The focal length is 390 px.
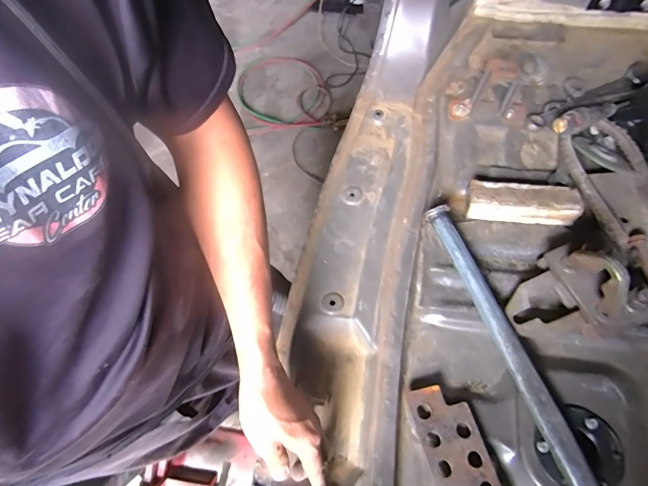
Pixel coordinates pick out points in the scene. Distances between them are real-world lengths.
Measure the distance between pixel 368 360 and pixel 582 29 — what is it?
2.409ft

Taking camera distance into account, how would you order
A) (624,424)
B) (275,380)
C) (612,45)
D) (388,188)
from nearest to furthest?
1. (275,380)
2. (624,424)
3. (388,188)
4. (612,45)

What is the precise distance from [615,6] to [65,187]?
892 millimetres

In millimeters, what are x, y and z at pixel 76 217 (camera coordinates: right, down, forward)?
(-135, -14, 211)

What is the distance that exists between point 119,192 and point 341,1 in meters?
1.83

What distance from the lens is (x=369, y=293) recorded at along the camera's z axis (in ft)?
1.72

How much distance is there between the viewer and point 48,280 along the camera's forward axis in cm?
22.0

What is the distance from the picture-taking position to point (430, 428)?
46.2 centimetres

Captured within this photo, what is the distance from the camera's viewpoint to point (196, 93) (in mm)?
306

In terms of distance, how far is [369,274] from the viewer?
21.17 inches

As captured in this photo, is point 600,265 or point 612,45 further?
point 612,45

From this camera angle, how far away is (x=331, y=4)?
175.3 centimetres

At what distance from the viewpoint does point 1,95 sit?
164 mm

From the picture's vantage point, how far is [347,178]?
61.4 centimetres

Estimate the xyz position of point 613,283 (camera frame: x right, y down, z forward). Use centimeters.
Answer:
(30.5, 4.3, 40.5)

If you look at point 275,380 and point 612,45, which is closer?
point 275,380

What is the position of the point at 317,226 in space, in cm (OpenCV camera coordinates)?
(-1.0, -2.5, 57.9)

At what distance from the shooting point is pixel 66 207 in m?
0.20

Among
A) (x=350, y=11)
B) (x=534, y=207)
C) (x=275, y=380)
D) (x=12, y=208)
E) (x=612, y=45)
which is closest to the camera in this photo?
(x=12, y=208)

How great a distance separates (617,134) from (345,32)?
143.5cm

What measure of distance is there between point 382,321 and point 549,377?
21.5 centimetres

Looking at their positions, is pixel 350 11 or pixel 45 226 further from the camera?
pixel 350 11

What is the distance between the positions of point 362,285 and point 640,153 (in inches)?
17.89
